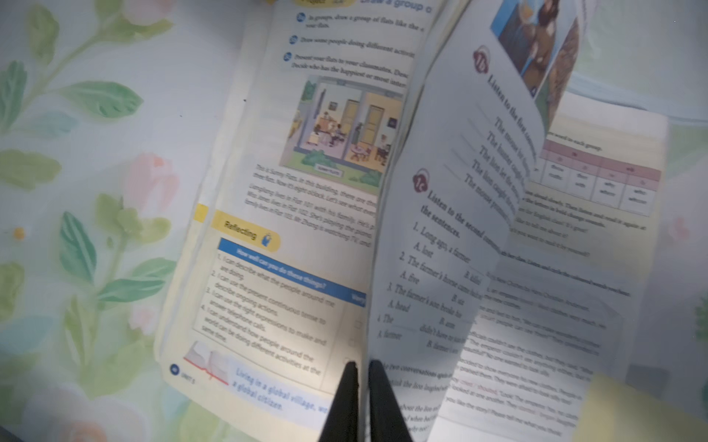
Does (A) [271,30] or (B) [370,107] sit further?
(A) [271,30]

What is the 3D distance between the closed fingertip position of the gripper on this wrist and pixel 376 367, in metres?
0.008

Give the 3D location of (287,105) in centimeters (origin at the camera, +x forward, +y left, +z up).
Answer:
(16.5, 4.5, 7.5)

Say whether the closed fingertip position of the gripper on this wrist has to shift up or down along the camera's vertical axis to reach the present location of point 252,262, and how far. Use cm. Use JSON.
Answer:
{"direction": "up", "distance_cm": 2.8}

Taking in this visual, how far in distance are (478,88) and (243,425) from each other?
233 mm

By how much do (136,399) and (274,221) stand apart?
153mm

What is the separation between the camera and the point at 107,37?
0.184 meters

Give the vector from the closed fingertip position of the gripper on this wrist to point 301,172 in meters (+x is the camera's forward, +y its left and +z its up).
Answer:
(0.065, 0.035, 0.083)

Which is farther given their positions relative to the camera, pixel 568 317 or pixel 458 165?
pixel 568 317

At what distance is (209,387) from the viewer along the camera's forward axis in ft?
0.566

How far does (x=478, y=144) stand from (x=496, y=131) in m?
0.013

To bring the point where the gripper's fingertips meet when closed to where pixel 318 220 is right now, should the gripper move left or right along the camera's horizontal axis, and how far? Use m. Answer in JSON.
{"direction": "left", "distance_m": 0.023}

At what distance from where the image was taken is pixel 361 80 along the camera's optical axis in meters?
0.146

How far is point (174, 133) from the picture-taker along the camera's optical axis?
18.1 centimetres

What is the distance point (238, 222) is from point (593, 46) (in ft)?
0.926

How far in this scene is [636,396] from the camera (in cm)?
16.9

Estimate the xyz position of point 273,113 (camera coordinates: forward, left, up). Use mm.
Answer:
(168, 55, 71)

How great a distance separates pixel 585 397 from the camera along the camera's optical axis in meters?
0.167

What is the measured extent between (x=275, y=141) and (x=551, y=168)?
191 millimetres

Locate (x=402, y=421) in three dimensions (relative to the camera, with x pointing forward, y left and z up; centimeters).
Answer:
(6.5, -1.2, -4.8)

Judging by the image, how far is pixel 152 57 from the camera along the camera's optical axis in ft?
0.604

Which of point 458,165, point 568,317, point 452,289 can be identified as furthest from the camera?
point 568,317

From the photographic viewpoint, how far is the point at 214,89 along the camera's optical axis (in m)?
0.181

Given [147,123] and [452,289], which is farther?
[147,123]

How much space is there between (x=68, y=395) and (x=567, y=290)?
353 millimetres

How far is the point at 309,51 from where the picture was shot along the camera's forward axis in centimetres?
16.3

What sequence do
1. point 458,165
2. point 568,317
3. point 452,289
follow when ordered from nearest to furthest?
point 458,165, point 452,289, point 568,317
